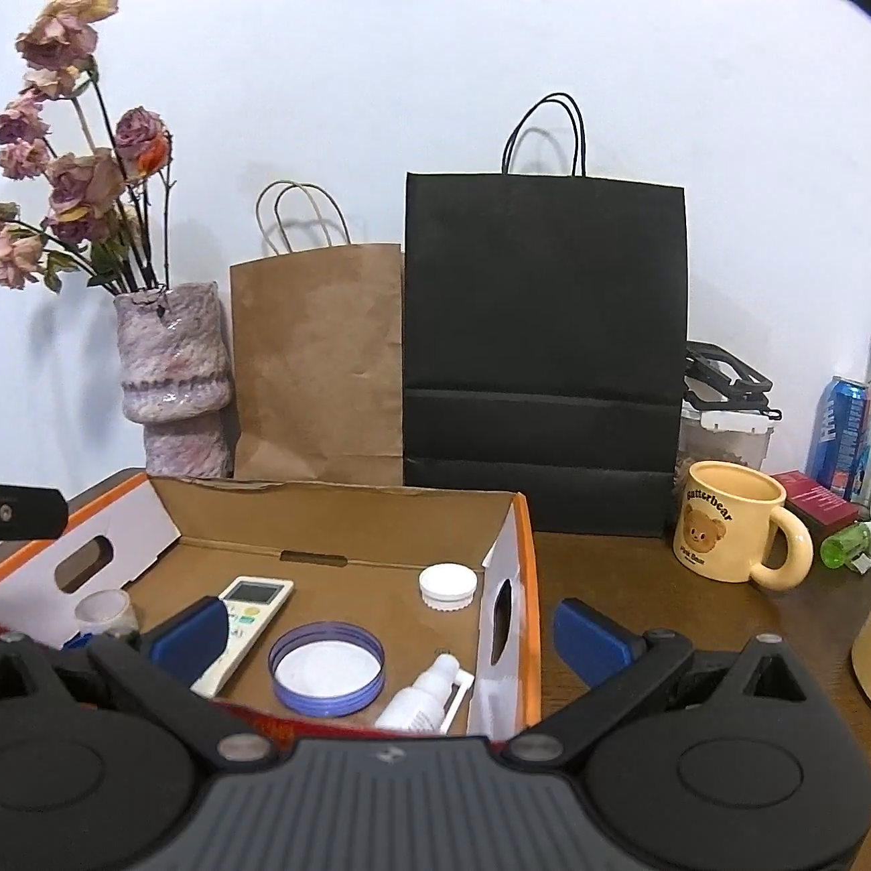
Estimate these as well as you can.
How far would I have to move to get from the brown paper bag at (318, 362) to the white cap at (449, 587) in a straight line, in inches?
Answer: 10.8
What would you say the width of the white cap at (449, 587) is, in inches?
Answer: 1.6
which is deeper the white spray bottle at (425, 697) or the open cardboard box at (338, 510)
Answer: open cardboard box
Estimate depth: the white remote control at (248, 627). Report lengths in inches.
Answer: 11.6
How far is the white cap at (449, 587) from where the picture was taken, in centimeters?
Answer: 34.2
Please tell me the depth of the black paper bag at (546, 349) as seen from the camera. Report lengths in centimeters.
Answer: 40.3
